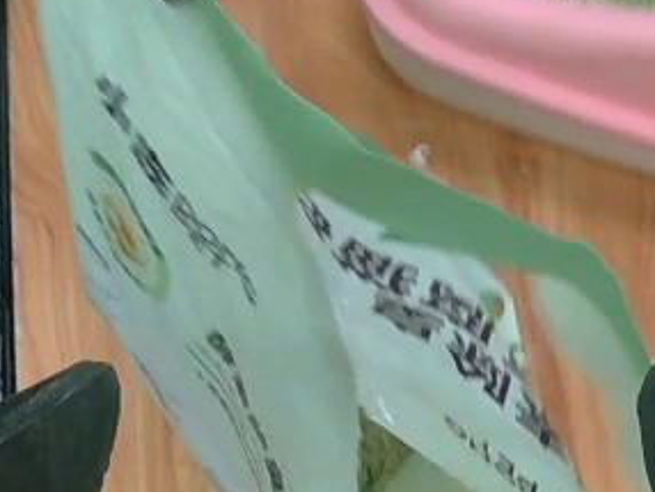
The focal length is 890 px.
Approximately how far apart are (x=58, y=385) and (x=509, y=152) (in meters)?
0.403

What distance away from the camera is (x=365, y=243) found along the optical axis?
17.4 cm

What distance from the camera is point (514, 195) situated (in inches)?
19.49

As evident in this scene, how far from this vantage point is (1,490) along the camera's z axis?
0.367 ft

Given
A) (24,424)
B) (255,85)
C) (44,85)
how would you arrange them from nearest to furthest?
(24,424), (255,85), (44,85)

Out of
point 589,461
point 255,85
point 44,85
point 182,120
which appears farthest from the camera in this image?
point 44,85

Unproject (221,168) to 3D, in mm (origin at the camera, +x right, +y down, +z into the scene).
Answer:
(-22, -16, 191)

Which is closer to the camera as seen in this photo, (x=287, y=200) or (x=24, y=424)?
(x=24, y=424)

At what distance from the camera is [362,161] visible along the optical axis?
16.5 cm

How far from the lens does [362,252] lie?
175mm

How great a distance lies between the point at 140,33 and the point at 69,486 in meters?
0.095

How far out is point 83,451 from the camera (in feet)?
0.460

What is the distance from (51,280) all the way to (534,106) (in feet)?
0.828

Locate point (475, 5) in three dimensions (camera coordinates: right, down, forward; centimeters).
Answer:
(6.9, -11.1, 40.9)

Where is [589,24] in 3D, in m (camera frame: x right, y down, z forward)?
(0.119, -0.101, 0.397)

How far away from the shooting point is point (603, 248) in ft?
1.612

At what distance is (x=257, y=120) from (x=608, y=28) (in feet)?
0.893

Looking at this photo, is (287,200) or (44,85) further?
(44,85)

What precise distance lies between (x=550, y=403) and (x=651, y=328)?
0.248 feet

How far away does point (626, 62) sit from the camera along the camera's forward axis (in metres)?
0.399

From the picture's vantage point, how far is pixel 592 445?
45.5 cm

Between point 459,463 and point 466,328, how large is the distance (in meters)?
0.032

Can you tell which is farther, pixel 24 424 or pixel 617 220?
pixel 617 220
